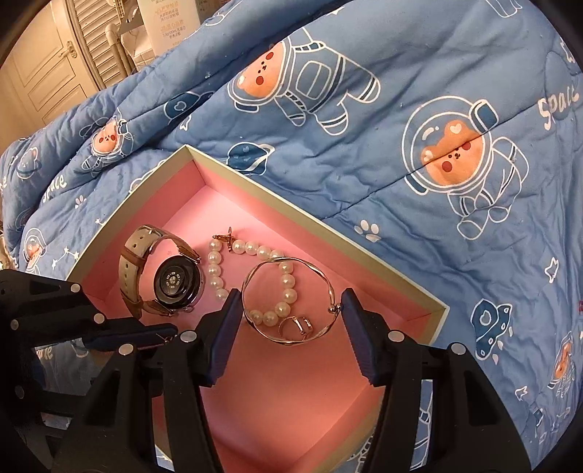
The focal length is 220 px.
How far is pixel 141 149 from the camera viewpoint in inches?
8.27

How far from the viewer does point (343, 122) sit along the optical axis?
137 millimetres

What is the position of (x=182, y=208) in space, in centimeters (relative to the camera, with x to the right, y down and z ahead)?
(-9.4, -2.2, 17.6)

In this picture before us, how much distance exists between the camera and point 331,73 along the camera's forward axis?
11.0cm

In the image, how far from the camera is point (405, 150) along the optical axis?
0.128 m

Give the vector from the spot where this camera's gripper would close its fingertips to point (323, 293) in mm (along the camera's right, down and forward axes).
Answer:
(19, 1, 10)

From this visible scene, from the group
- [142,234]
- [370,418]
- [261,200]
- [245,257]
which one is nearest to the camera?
[370,418]

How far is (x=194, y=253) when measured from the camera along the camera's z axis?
14.5 cm

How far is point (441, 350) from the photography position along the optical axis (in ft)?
0.215

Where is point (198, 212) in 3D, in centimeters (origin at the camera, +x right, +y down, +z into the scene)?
(-7.7, -1.8, 17.3)

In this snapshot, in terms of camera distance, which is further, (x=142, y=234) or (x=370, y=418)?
(x=142, y=234)

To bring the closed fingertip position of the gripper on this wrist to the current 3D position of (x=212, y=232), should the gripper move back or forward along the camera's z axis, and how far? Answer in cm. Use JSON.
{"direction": "forward", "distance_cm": 3.4}

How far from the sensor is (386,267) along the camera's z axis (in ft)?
0.315

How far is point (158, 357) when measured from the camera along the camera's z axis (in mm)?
65

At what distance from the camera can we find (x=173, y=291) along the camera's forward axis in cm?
13.4

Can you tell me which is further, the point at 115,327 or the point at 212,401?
the point at 212,401

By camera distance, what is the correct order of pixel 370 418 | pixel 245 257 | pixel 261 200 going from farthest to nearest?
pixel 245 257
pixel 261 200
pixel 370 418

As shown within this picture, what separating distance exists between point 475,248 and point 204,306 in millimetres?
203

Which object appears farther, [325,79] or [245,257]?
[245,257]

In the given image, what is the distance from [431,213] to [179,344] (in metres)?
0.166

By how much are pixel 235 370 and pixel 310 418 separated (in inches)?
2.24

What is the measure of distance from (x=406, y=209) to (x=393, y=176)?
1.00 inches

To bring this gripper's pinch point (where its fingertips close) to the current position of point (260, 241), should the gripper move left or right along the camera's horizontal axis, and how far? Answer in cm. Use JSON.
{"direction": "left", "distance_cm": 2.3}

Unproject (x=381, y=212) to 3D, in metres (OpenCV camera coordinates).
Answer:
(0.066, -0.016, 0.155)

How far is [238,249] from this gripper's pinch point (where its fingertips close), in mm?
52

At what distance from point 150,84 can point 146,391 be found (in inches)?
9.53

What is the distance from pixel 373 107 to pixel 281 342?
15.9 cm
